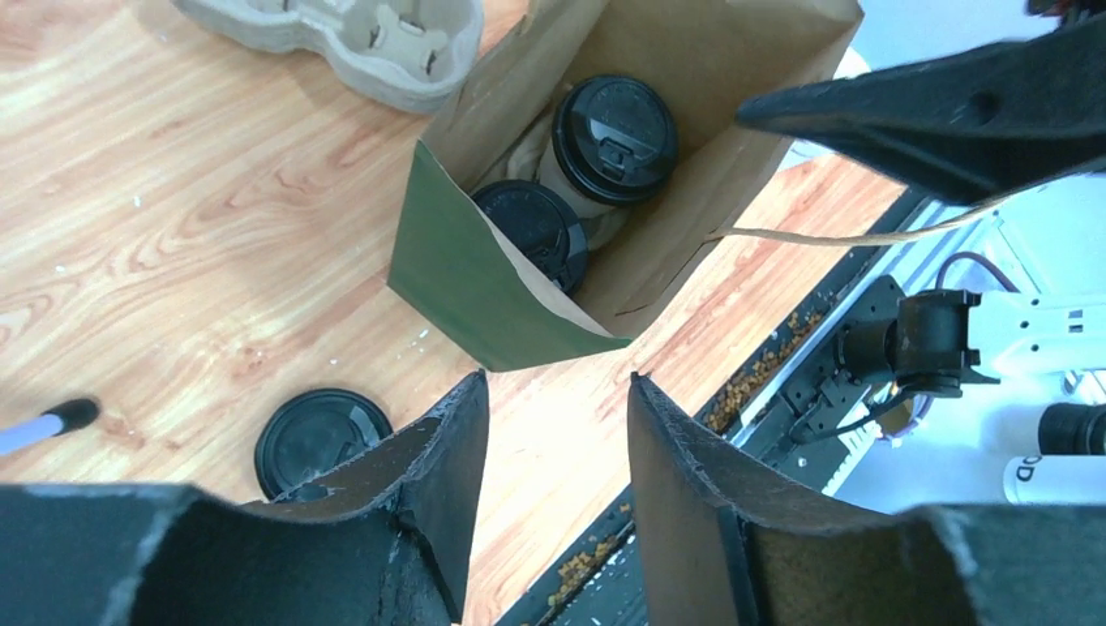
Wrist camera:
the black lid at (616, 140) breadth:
0.08 meters
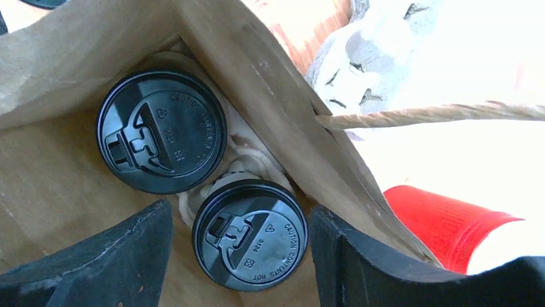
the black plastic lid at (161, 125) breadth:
0.08 meters
